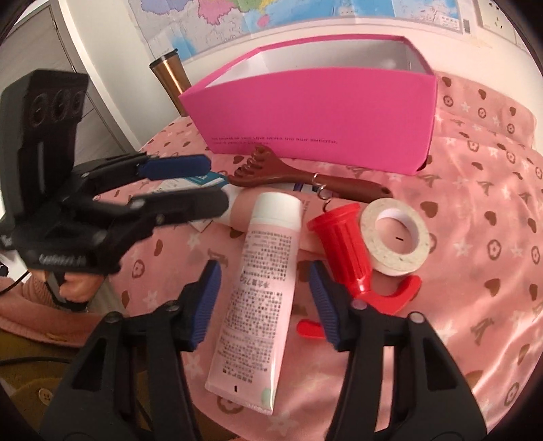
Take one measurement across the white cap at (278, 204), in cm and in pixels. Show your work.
Real span ~ 2.3 cm
Edge pixels: (275, 225), (281, 192)
Span in the image = sqrt((281 - 275)**2 + (225 - 192)**2) = 34 px
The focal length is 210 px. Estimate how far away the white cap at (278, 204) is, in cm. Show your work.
Depth = focal length * real span / span in the image = 210 * 2.3 / 34 = 14.2 cm
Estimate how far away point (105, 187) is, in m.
0.126
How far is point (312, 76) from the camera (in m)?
0.140
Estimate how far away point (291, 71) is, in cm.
14.5
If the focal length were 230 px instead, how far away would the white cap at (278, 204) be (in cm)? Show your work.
Depth = focal length * real span / span in the image = 230 * 2.3 / 34 = 15.6 cm
